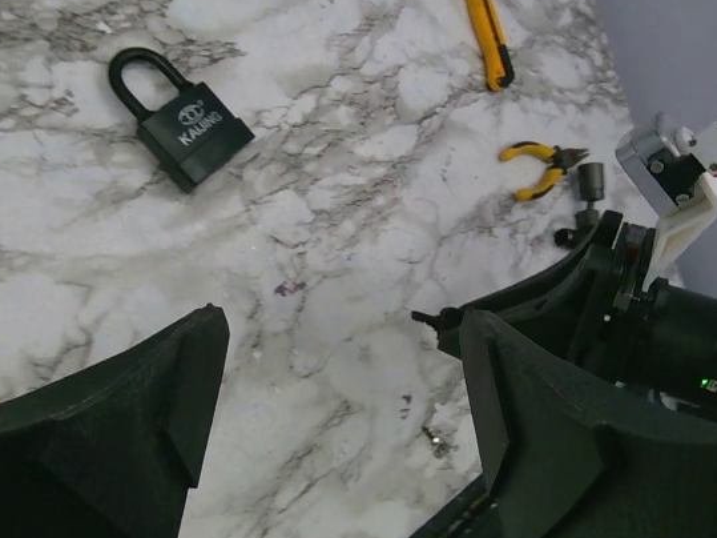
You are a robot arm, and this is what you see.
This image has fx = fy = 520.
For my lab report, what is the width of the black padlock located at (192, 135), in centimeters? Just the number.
5.1

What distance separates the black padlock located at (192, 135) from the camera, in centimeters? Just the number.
31.0

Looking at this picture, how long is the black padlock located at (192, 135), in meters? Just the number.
0.090

